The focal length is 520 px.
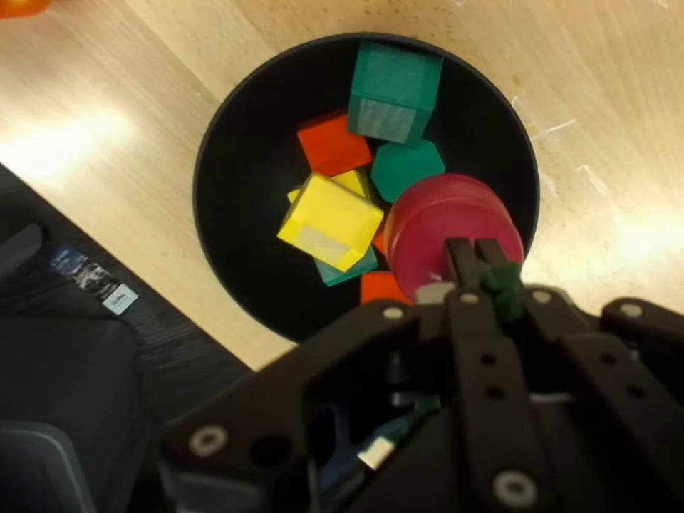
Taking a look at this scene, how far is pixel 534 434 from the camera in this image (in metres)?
0.073

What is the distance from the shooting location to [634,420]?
7.4 cm

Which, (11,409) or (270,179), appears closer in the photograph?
(270,179)

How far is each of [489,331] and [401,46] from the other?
0.527 feet

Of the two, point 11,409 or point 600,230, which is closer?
point 600,230

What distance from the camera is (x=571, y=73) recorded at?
28.5 centimetres

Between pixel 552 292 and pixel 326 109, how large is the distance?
182 mm

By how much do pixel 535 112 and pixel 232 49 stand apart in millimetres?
173

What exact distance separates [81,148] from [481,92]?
0.227 meters

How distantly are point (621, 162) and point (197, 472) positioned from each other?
309 mm

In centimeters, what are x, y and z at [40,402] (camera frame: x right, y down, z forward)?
(-59.9, 29.4, 110.4)

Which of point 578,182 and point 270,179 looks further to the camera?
point 578,182

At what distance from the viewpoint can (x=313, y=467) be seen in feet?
0.298

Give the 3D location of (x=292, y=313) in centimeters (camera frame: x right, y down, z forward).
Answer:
(-2.8, 3.2, 29.9)

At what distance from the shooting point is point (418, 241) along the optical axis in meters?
0.189

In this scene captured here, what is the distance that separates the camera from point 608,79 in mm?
285

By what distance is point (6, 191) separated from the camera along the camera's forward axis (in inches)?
49.50

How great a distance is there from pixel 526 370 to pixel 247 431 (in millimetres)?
71

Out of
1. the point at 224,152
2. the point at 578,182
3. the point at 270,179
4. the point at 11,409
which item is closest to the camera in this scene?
the point at 224,152

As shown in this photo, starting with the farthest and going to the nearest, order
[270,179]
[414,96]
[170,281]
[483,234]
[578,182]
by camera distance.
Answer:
[170,281]
[578,182]
[270,179]
[414,96]
[483,234]

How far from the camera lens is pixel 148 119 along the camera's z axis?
306mm

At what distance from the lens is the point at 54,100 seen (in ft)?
0.999

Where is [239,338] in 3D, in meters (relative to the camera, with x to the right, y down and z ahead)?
(-0.071, 0.057, 0.370)
